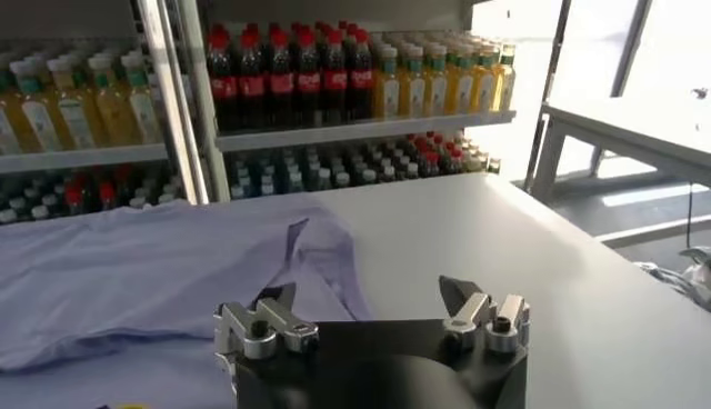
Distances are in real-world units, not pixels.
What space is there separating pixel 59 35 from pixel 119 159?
49.0 centimetres

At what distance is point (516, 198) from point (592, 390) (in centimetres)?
27.6

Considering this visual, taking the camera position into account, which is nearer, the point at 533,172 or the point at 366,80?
the point at 366,80

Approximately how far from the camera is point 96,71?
81.7cm

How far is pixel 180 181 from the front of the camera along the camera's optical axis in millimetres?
844

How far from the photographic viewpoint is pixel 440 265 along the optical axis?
0.352 meters

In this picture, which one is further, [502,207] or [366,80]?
[366,80]

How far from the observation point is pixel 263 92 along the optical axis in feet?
3.053

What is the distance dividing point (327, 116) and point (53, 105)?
0.633 meters

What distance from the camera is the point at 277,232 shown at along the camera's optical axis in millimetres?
403

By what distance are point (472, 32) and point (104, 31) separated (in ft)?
3.926

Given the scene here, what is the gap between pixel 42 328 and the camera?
0.279 metres

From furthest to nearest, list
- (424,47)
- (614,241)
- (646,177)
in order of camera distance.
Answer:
1. (646,177)
2. (614,241)
3. (424,47)

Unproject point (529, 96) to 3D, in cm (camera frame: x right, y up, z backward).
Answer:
(81.9, 53.0, -174.6)

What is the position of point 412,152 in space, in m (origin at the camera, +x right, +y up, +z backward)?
(0.176, 0.176, -1.207)

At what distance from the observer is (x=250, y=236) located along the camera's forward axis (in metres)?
0.395

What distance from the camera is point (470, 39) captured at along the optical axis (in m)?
1.126

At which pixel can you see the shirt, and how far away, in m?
[134,268], 0.345 m
